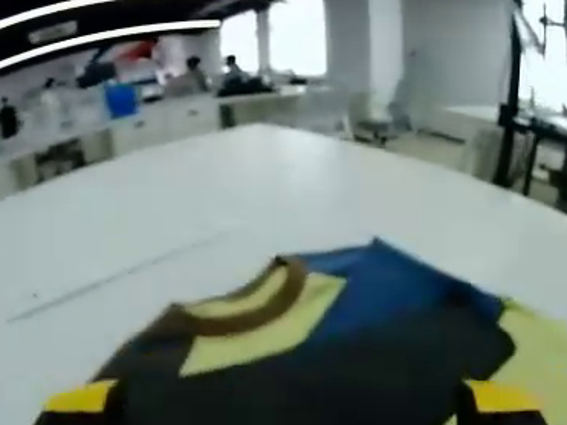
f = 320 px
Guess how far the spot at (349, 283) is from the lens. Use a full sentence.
From where the picture was taken, the spot at (349, 283) is about 27.9 centimeters away.

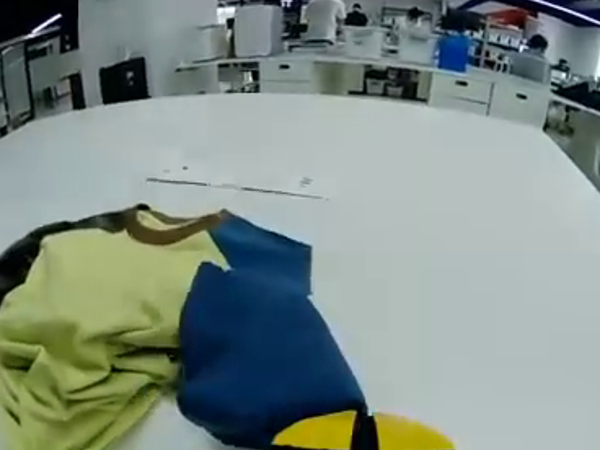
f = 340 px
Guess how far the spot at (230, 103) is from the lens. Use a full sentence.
From where the picture was taken, the spot at (230, 103) is about 91.0 centimeters away.

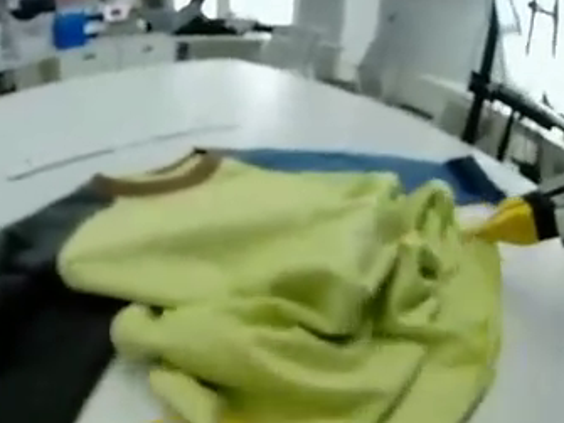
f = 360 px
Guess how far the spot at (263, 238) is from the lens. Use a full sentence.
From where the picture was taken, the spot at (263, 238) is about 20.7 centimeters away.

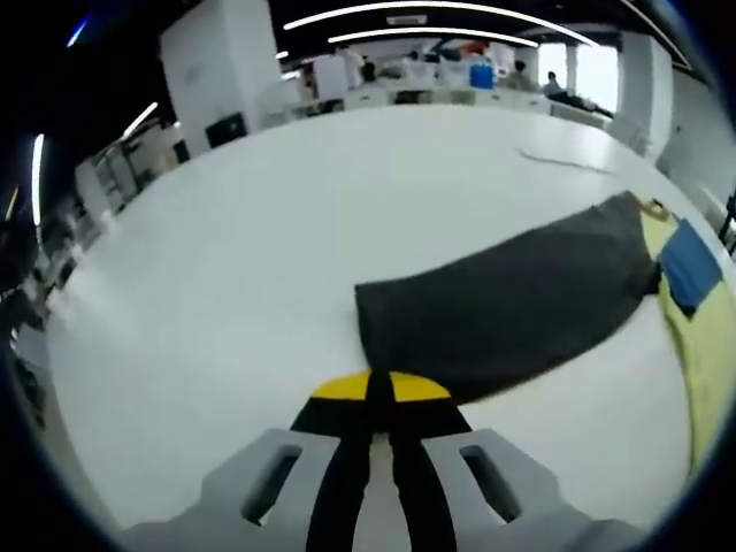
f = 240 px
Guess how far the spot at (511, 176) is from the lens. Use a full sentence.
From where the picture was taken, the spot at (511, 176) is about 27.0 centimeters away.

